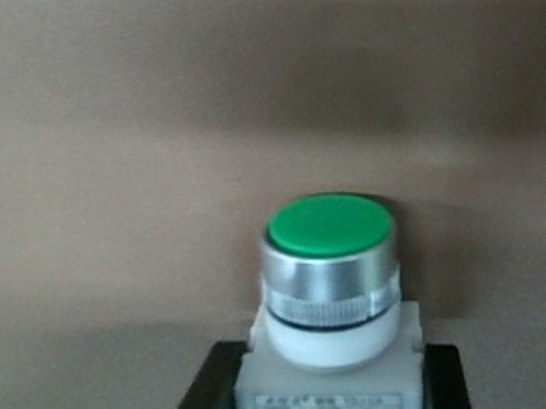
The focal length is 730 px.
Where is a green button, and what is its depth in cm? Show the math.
Location: (322, 226)
Endpoints: (268, 226), (391, 226)
Apparent span = 391 − 268 = 123 px
Physical span ≈ 2.4 cm
Distance from the camera = focal length × physical span ÷ apparent span = 730 × 2.4 ÷ 123 = 14.2 cm
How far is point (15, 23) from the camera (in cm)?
14.4
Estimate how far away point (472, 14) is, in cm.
14.3
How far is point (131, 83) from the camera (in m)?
0.15
